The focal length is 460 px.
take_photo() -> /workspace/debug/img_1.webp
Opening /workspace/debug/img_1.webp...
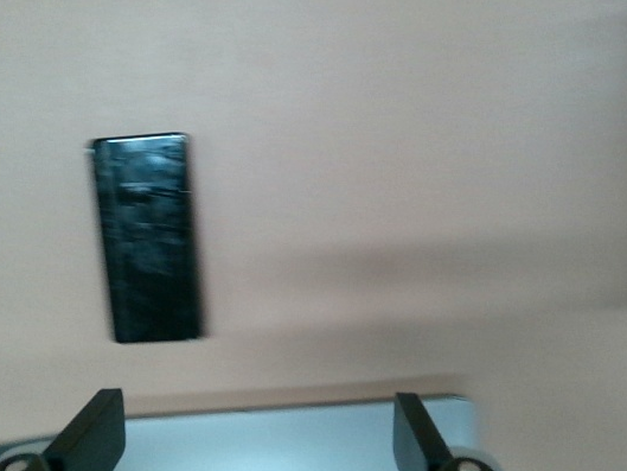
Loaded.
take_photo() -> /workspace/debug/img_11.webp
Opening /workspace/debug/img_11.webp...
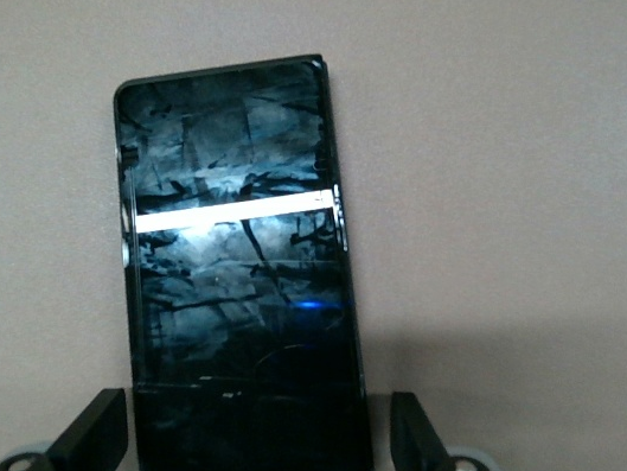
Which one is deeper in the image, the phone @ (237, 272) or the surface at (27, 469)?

The phone @ (237, 272).

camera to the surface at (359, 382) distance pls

5.5 inches.

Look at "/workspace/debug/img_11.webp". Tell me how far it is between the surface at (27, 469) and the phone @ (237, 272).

2.9 inches.

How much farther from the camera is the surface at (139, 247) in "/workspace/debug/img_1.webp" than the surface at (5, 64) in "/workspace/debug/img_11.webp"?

7.3 inches.

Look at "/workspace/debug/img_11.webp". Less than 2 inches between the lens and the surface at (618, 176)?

No.

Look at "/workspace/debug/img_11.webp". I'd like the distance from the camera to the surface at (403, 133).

6.3 inches.

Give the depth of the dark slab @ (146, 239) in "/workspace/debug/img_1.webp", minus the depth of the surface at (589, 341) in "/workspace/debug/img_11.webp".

7.7 inches.

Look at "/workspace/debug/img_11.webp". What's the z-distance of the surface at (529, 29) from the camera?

6.4 inches.

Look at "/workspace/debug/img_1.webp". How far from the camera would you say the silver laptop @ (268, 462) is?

14.8 inches.

